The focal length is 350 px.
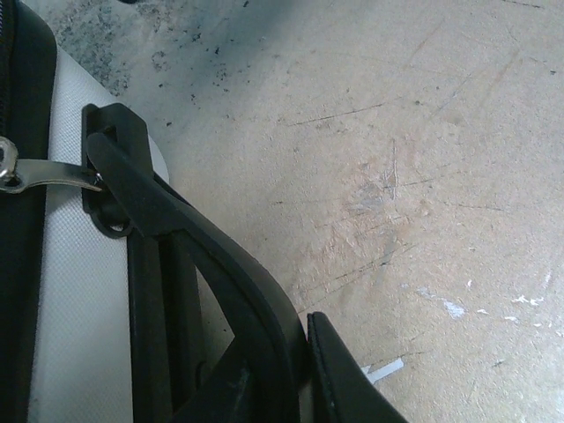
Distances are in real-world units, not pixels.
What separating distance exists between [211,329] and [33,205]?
0.308 feet

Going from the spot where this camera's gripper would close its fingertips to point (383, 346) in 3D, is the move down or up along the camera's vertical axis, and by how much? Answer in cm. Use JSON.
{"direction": "down", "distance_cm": 2.1}

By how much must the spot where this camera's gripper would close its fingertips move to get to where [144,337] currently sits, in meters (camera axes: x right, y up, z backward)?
(-0.044, -0.006, -0.012)

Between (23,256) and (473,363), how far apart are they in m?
0.15

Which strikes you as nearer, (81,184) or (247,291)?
(247,291)

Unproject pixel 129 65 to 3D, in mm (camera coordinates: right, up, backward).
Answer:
(-116, 110, -257)

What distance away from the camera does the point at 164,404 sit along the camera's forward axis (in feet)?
0.35

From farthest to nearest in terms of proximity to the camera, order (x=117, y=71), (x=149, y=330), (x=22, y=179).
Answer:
(x=117, y=71), (x=149, y=330), (x=22, y=179)

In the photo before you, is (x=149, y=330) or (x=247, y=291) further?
(x=149, y=330)

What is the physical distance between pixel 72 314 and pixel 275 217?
99mm

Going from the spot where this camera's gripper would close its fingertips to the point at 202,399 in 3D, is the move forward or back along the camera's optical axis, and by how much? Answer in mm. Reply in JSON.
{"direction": "back", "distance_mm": 41}

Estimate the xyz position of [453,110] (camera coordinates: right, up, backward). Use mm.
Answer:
(82, 49, -166)

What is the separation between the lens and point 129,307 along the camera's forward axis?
0.11m

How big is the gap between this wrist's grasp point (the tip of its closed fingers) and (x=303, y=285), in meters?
0.06

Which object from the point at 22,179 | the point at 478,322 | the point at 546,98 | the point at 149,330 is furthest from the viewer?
the point at 546,98

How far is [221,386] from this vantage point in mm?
58

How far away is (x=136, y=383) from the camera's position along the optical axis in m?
0.10

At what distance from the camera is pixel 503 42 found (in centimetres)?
17.1

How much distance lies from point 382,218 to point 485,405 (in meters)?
0.08

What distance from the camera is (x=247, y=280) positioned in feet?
0.26

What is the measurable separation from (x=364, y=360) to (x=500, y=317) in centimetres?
5.4

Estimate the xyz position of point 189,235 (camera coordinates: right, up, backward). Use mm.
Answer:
(-23, -6, -84)

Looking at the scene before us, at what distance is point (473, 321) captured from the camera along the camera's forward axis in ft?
0.43

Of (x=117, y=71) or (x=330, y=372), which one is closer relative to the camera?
(x=330, y=372)

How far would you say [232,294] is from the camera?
0.08 meters

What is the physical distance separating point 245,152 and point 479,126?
0.12 metres

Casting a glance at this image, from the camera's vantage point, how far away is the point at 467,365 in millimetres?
126
